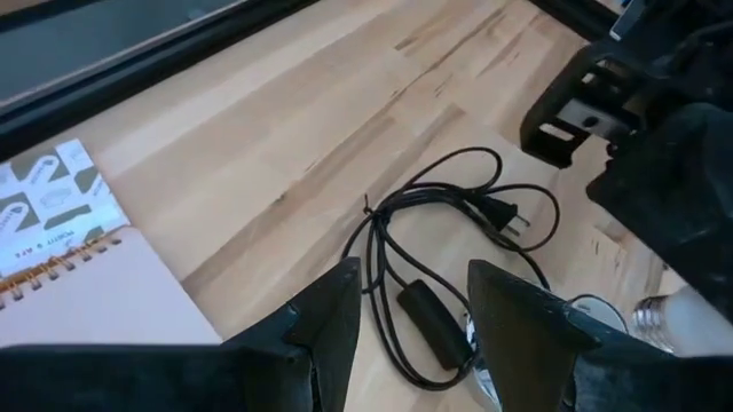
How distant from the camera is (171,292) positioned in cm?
22.0

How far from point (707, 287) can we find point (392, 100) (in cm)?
28.1

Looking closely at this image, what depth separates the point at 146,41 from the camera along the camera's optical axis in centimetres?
29.2

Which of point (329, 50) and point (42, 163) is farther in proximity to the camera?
point (329, 50)

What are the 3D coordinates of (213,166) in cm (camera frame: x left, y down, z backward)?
(11.6, -3.2, -27.6)

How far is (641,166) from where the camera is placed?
0.162 m

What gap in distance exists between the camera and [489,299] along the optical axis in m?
0.084

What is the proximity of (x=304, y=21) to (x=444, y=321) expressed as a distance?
1.060 feet

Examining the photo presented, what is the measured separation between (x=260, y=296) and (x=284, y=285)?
1.7 centimetres

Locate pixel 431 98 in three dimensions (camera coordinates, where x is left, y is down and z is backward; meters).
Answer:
(-0.062, -0.112, -0.375)

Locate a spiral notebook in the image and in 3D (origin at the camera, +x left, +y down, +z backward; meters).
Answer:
[69, 263], at (0.176, 0.032, -0.215)

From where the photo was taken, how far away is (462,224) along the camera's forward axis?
310 mm

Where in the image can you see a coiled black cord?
(430,247)

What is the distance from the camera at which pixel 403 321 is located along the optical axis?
258 millimetres

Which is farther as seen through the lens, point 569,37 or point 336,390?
point 569,37

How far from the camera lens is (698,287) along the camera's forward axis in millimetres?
138

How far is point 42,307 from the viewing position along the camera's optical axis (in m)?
0.201

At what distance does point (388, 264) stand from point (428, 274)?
30 millimetres
